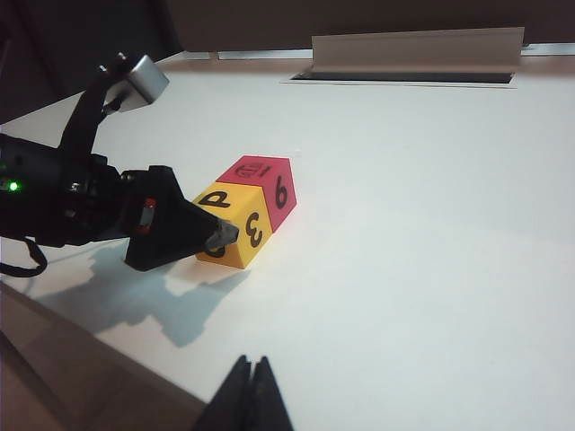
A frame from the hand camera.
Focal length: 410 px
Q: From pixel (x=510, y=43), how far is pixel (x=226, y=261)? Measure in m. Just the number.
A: 0.608
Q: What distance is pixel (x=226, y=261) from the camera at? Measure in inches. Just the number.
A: 13.2
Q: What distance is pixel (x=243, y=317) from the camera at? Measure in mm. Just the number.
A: 290
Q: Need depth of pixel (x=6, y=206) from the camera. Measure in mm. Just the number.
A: 222
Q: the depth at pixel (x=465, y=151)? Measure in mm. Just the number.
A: 443
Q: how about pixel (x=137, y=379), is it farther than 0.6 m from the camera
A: no
